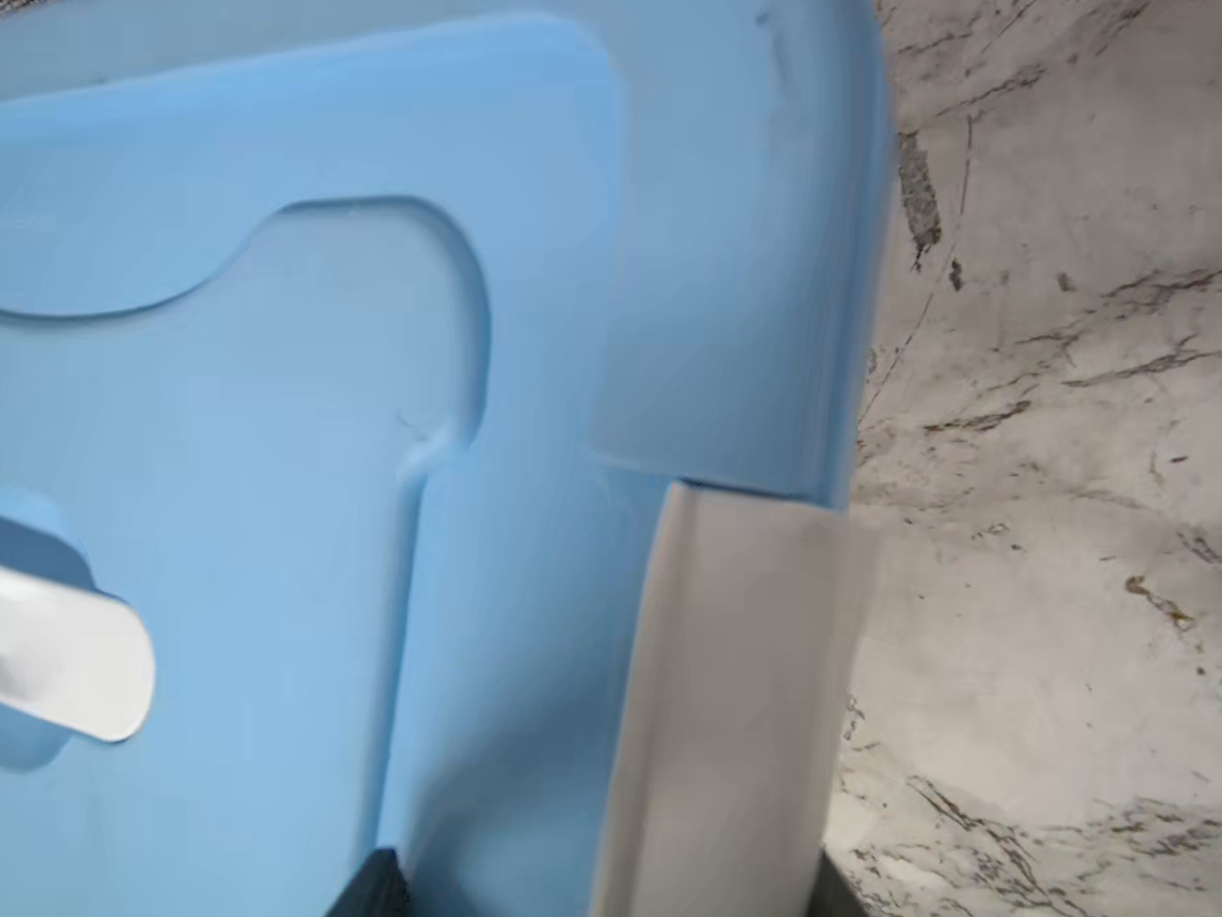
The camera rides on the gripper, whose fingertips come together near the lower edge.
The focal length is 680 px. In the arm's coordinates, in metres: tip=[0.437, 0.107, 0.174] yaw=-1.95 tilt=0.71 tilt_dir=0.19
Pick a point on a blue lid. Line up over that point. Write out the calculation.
Blue lid: at (273, 279)
Going straight down, the gripper lands at: (570, 893)
Error right in the image ≈ -0.046 m
Error up in the image ≈ 0.086 m
Image right, in the arm's axes = (cos(yaw), sin(yaw)) = (cos(-1.95), sin(-1.95)) = (-0.370, -0.929)
Image up, in the arm's axes = (-sin(yaw), cos(yaw)) = (0.929, -0.370)
Move = error right × image right + error up × image up = -0.046 × (-0.370, -0.929) + 0.086 × (0.929, -0.370) = (0.097, 0.011) m
New position = tip + move = (0.437, 0.107) + (0.097, 0.011) = (0.534, 0.118) m
Length of the move = √(0.097² + 0.011²) = 0.098 m
Already lined up (within 0.02 m)? 0.098 ≥ 0.02, so no
